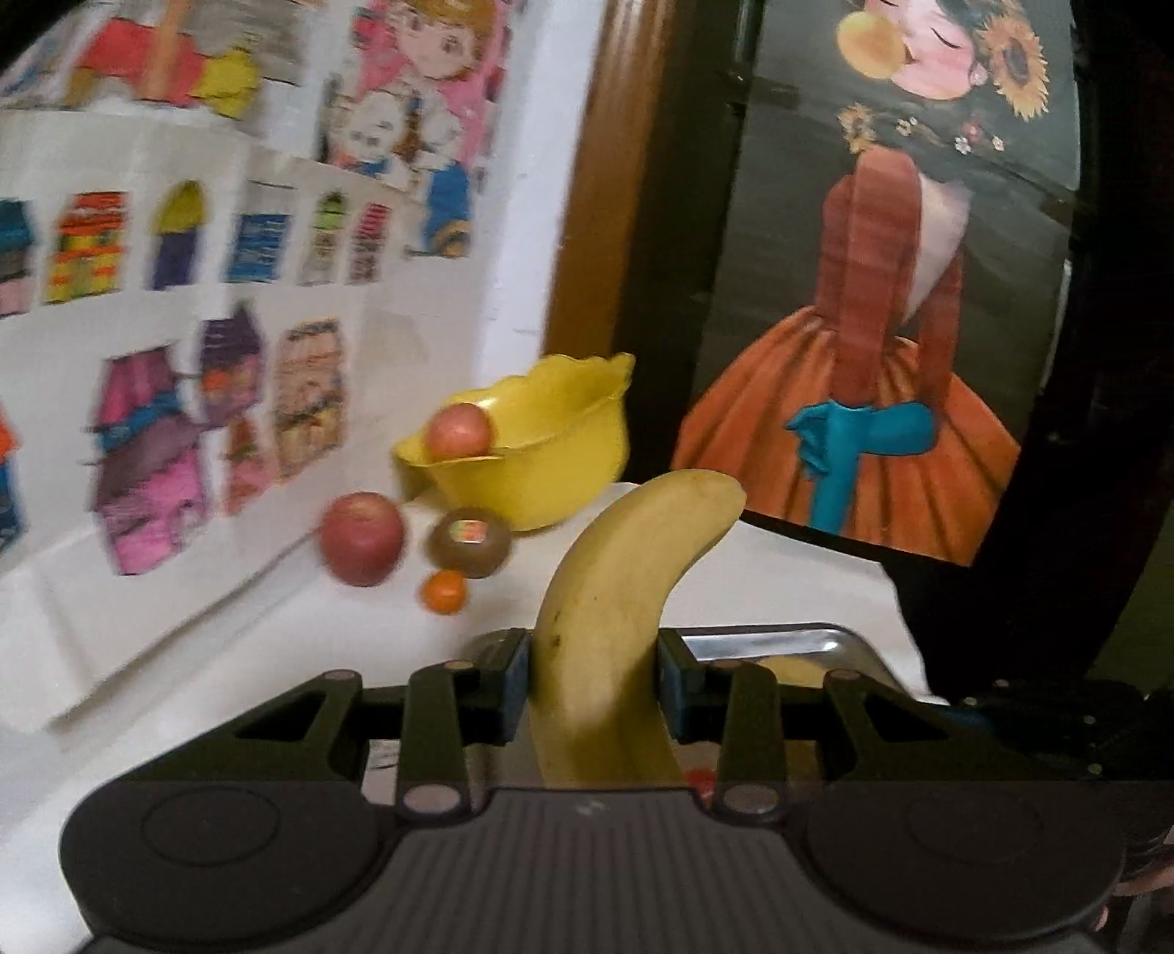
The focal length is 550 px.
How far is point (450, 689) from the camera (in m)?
0.09
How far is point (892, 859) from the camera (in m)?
0.04
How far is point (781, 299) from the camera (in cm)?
73.3
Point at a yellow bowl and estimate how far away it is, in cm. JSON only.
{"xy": [543, 458], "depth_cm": 40.4}
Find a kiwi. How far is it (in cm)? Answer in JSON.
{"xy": [469, 541], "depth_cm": 39.2}
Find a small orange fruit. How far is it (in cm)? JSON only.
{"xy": [444, 591], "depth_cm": 36.3}
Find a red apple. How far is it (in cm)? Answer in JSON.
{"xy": [362, 537], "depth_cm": 35.4}
